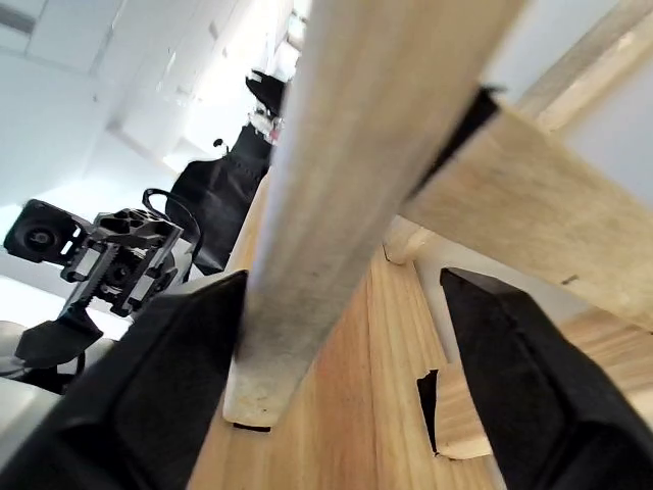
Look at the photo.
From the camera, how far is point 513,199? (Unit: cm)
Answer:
About 6.7 cm.
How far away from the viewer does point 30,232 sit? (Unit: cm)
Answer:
I'd estimate 21.1 cm.
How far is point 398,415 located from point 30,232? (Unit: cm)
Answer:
26.5 cm or so.
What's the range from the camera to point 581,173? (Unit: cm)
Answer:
Somewhere near 6.6 cm.
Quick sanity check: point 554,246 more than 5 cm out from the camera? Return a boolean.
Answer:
true
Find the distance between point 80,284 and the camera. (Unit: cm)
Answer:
I'd estimate 23.3 cm.
